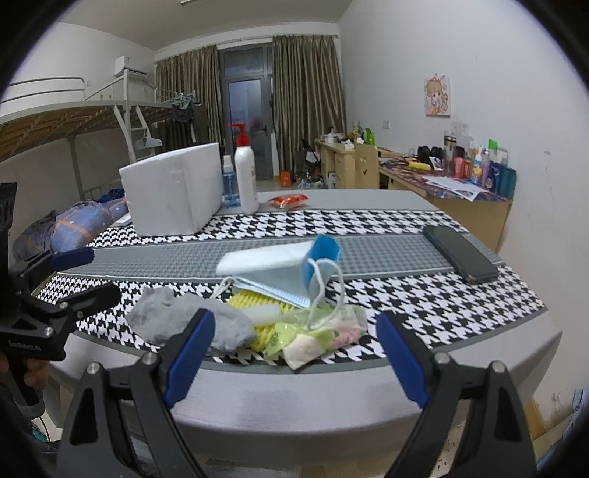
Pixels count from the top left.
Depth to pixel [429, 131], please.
1.26 m
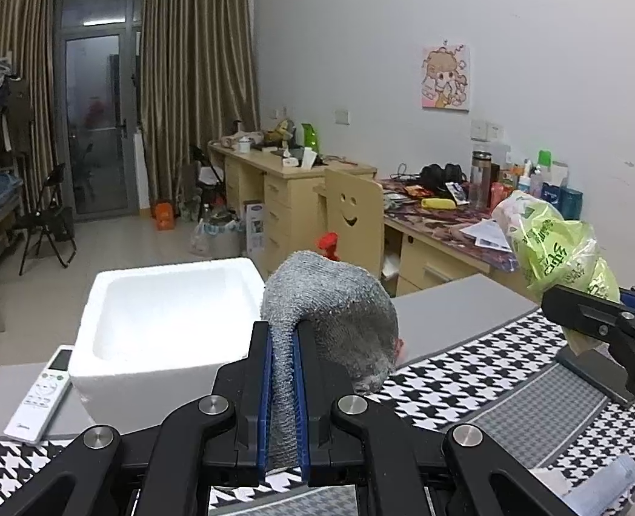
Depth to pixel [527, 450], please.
0.34 m
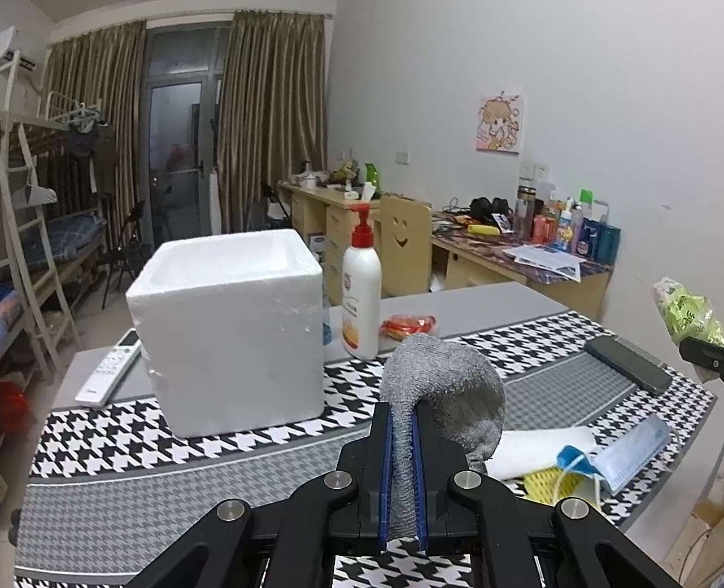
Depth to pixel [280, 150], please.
3.53 m
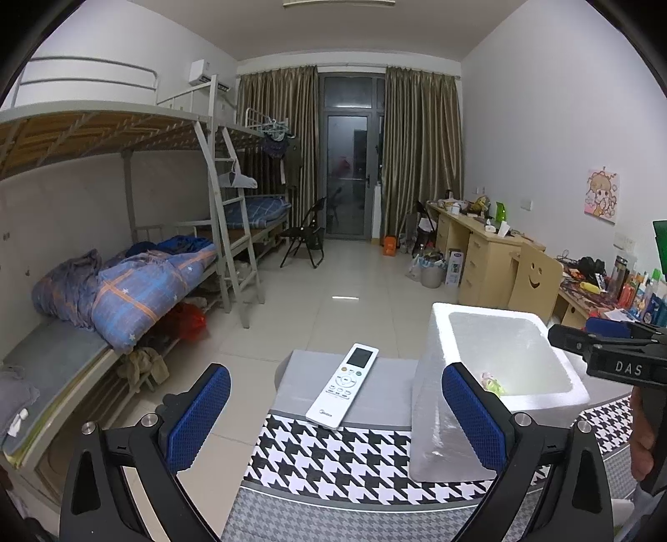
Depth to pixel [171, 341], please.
1.39 m
